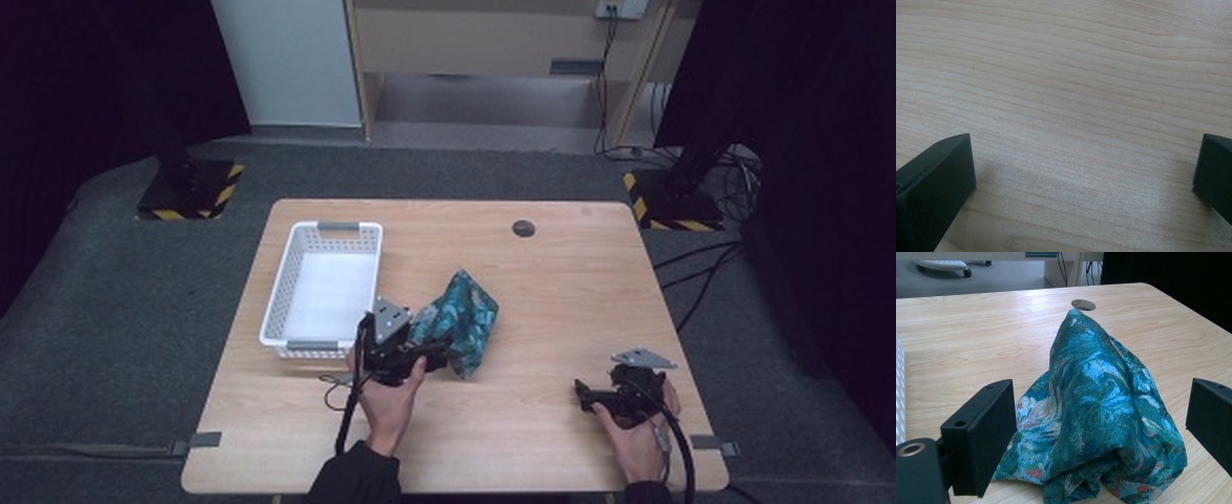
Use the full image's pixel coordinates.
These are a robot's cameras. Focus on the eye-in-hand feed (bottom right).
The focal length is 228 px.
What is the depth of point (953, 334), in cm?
31.6
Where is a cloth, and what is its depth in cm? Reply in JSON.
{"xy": [1095, 409], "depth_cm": 12.7}
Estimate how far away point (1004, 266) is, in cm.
199.8
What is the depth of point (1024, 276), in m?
1.904
